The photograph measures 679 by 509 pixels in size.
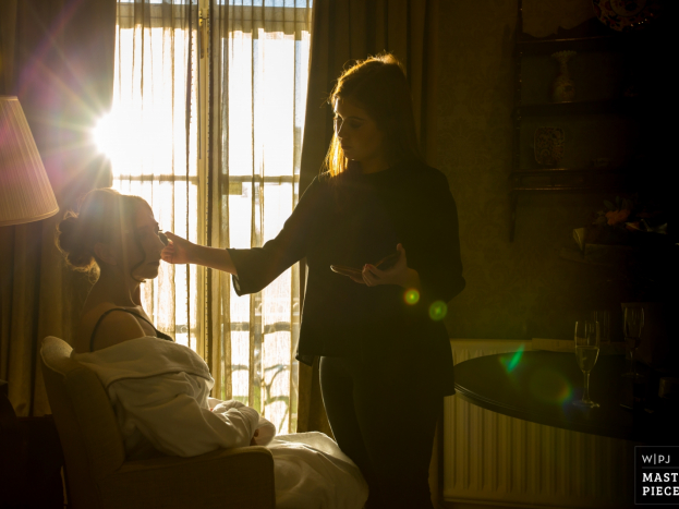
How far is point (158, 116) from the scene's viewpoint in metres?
2.42

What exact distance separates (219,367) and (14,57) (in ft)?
5.50

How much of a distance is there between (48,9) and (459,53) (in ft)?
6.15

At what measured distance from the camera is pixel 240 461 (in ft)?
3.90

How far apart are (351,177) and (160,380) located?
0.75 metres

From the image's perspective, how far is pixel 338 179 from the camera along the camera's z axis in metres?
1.52

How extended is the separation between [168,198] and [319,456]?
1503 mm

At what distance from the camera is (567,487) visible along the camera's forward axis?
2.21 metres

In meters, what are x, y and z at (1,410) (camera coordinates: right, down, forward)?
(-0.96, 0.44, 1.47)

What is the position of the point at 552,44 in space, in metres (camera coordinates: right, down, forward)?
(0.94, -0.93, 2.30)

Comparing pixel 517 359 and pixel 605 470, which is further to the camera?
pixel 605 470

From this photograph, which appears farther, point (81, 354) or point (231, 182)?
point (231, 182)

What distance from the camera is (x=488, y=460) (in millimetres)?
2264

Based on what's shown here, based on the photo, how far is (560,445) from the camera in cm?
222

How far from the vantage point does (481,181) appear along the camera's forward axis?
2.47 meters

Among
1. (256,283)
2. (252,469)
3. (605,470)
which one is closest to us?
(252,469)

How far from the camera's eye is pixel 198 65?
242 cm

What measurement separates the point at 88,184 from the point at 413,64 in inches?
61.1

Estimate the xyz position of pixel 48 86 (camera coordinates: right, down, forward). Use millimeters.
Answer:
(-1300, -750, 2312)

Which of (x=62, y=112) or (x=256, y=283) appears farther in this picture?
(x=62, y=112)

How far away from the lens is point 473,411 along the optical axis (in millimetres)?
2250

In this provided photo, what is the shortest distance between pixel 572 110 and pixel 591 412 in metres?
1.62

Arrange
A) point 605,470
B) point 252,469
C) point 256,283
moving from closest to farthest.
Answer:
1. point 252,469
2. point 256,283
3. point 605,470
